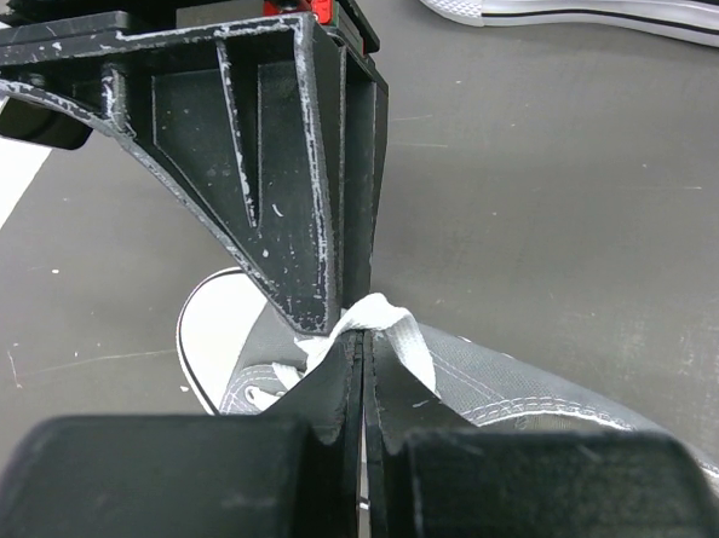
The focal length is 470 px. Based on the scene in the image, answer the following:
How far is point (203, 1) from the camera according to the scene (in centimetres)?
12.8

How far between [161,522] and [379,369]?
0.251ft

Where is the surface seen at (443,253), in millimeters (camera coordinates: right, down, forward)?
(44, -8, 250)

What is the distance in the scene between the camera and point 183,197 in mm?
133

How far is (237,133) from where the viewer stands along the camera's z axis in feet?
0.403

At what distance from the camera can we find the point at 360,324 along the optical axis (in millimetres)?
141

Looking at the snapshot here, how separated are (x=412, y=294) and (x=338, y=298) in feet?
0.392

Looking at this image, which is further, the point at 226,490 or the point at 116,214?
the point at 116,214

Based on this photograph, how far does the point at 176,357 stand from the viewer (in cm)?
29.0

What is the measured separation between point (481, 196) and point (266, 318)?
0.131 meters

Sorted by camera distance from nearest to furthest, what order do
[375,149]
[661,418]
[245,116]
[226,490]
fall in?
1. [226,490]
2. [245,116]
3. [375,149]
4. [661,418]

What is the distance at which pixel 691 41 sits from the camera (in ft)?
0.797

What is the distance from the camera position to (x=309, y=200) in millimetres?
127

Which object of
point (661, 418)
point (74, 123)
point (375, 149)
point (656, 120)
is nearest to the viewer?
point (375, 149)

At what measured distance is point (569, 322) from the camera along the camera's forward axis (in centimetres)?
21.0

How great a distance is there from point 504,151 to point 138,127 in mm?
194

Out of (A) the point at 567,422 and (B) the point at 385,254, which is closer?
(A) the point at 567,422

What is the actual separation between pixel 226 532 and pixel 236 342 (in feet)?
0.652

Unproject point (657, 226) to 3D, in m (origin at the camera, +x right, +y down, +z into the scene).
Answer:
(0.136, -0.019, 0.213)

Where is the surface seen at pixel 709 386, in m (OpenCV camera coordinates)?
(0.136, 0.045, 0.180)

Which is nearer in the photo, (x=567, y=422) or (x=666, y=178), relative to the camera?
(x=567, y=422)

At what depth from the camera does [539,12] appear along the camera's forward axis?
284 millimetres

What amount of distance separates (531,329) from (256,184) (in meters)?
0.146
